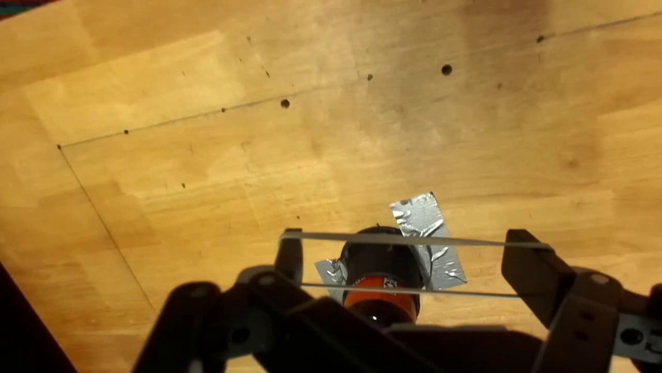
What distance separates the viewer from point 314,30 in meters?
0.35

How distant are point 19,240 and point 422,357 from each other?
68.5 centimetres

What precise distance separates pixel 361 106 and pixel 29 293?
2.045 ft

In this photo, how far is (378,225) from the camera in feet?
1.44

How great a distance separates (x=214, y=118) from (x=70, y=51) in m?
0.17

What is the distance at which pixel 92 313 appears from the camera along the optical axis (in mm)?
608

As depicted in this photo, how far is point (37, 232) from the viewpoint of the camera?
1.795 ft

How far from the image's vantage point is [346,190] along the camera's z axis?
1.398ft

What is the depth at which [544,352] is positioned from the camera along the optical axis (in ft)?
0.25

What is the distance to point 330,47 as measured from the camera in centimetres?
35.6

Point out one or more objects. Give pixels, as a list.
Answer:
- rubber band [414, 240]

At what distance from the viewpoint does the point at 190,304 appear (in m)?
0.10

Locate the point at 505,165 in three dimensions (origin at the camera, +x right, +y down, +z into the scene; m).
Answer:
(0.174, -0.023, 0.381)

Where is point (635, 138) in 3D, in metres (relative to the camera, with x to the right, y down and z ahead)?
(0.275, -0.045, 0.345)

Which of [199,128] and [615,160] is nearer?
[615,160]

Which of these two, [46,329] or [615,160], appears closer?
[615,160]

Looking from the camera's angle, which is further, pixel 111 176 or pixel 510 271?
pixel 111 176

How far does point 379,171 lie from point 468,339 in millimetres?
321
